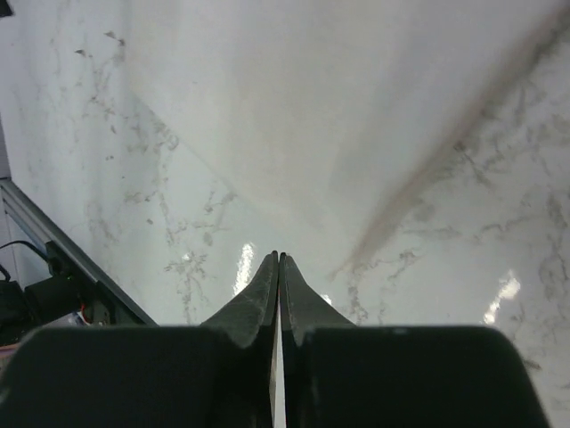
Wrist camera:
> Compare pixel (60,148) with pixel (303,259): which one is closer to the camera?
Pixel (303,259) is closer.
> Compare pixel (139,263) with pixel (278,37): which one is closer to the camera?
Pixel (278,37) is closer.
> Compare pixel (382,284) with pixel (476,399): which one is closer to the camera?
Pixel (476,399) is closer.
> What distance separates pixel (151,24) from the camera, in cm?
Around 28.6 centimeters.
